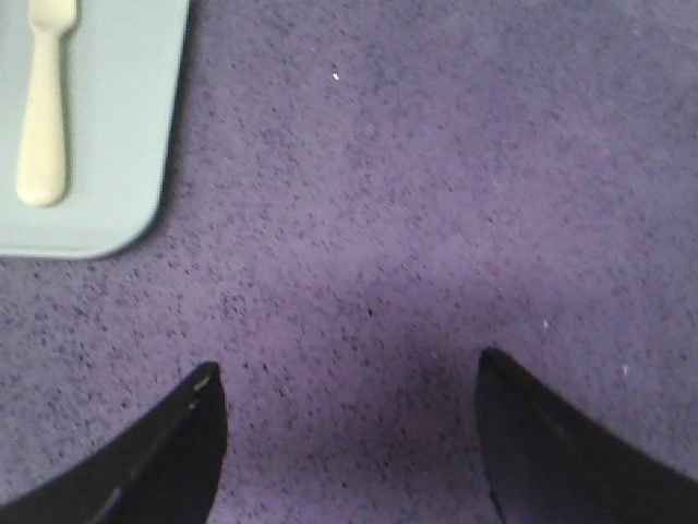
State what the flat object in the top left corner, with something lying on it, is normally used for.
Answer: Holding or carrying things
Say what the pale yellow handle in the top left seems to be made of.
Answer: Plastic
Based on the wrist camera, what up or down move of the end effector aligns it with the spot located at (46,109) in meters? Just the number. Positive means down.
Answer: -0.039
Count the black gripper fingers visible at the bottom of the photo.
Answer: There are two black gripper fingers.
